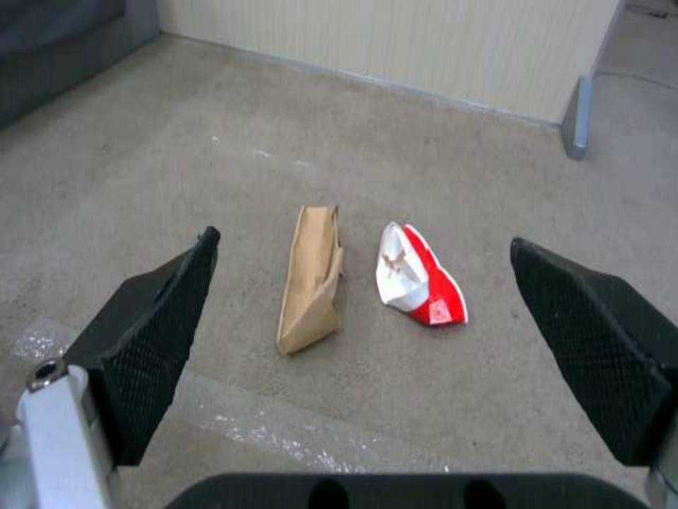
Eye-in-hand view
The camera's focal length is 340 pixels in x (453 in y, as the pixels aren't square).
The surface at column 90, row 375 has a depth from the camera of seven centimetres.
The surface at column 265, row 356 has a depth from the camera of forty-four centimetres.
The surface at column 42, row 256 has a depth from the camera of fifty-one centimetres.
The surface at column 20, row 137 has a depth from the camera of sixty-eight centimetres.
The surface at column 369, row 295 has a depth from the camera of fifty-two centimetres.
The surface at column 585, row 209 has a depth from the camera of seventy-two centimetres.
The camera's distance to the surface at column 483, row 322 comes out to fifty-one centimetres.
